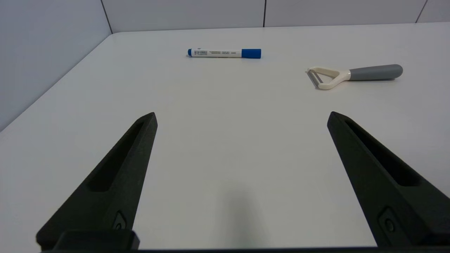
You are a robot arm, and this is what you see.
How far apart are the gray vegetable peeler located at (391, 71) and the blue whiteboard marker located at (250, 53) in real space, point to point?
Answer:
24.0 cm.
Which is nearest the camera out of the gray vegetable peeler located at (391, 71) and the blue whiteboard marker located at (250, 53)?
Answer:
The gray vegetable peeler.
